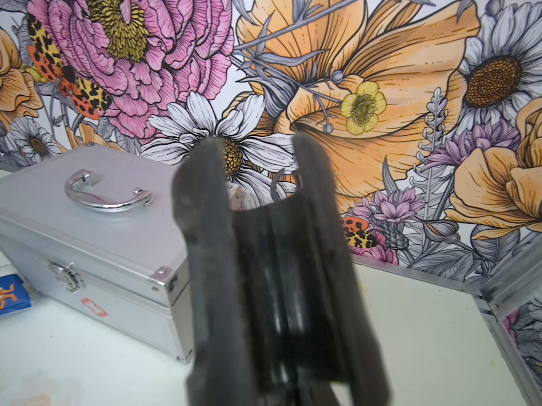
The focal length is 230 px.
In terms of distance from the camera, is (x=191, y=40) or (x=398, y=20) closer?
(x=398, y=20)

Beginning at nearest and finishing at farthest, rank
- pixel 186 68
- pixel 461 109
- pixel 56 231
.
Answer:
pixel 56 231 < pixel 461 109 < pixel 186 68

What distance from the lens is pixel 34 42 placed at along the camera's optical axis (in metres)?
0.381

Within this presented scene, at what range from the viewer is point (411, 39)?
11.44 inches

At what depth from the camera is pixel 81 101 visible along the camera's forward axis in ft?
1.387

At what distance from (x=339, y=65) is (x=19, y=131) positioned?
2.237 ft

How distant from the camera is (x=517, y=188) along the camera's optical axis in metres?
0.352

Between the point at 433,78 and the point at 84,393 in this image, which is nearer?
the point at 84,393

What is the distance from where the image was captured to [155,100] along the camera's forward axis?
0.393 metres

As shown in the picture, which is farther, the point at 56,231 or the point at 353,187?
the point at 353,187

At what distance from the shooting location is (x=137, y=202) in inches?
9.43

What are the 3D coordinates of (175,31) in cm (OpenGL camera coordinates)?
(-13.9, 23.0, -33.5)

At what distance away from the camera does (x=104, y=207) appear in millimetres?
228

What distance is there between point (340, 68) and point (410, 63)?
0.276 feet

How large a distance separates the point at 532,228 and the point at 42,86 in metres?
0.890

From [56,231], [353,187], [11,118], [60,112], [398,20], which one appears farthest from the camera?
[11,118]

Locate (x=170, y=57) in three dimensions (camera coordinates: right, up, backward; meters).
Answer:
(-0.156, 0.208, -0.353)

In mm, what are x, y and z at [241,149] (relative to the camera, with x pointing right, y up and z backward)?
(-54, 88, -409)

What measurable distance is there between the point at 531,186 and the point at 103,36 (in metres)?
0.679

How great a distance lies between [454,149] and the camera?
0.341 m

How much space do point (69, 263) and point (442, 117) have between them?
0.477m

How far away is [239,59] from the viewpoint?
337 millimetres

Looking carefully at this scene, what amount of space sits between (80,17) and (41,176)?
0.249m
